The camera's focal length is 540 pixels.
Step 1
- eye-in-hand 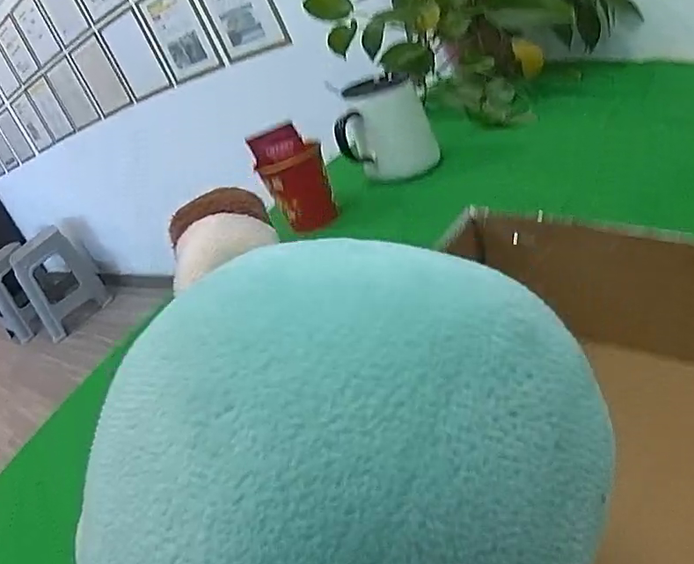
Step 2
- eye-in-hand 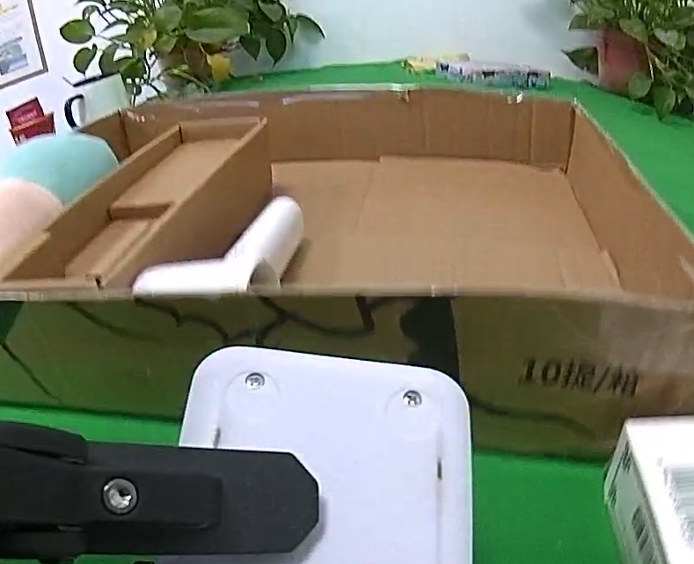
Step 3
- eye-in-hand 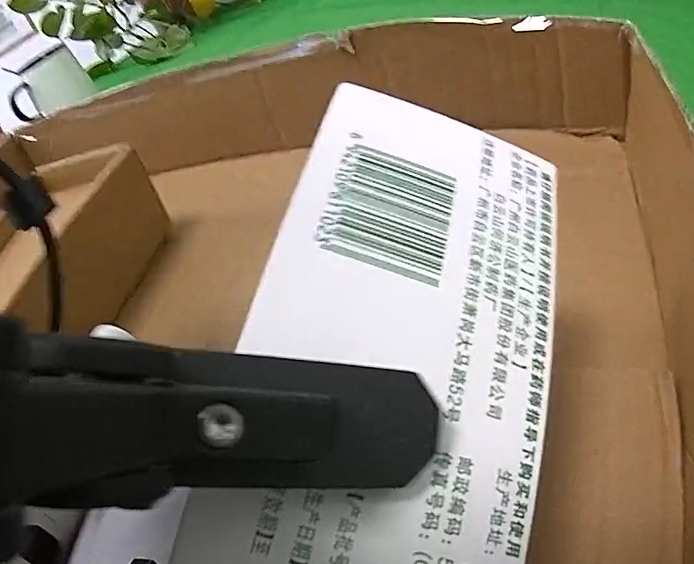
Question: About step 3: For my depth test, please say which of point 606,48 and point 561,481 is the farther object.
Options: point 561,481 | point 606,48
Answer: point 606,48

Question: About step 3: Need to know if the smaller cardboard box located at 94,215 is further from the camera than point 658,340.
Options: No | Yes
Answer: Yes

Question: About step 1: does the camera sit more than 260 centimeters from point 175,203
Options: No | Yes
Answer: No

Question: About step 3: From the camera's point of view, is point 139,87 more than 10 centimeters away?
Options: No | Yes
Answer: Yes

